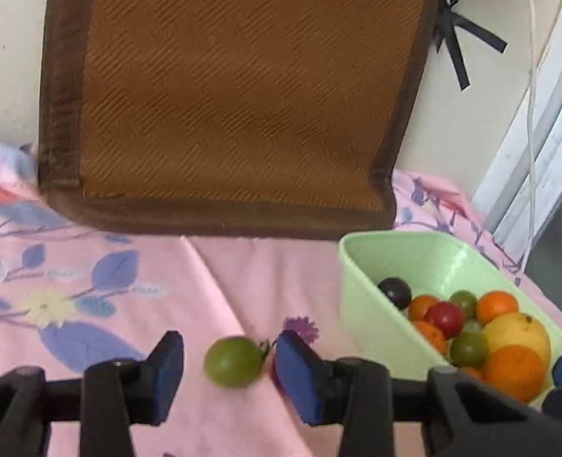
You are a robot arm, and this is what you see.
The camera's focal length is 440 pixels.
Please report the distance between the lens and point <346, 55>. Report lengths in inches. Number only.
15.9
For this image, is point <477, 11> less than 37 in away from the camera?
yes
In this picture, how far from the camera is the light green tray near <401, 248>, in inches? Number only.
13.7
How much distance lies between point <346, 55> and the green tomato near <235, 361>, point to point, in inches? Number only.
12.6
So which is further, the green tomato near <235, 361> or point <178, 201>?
point <178, 201>
Guess how far the brown woven mat near <238, 73> is from the lens. Report lengths in inches. Number only.
14.5
Tell me how far into the scene point <273, 224> sits, measured from the camera. Report lengths in inches. Number only.
15.3
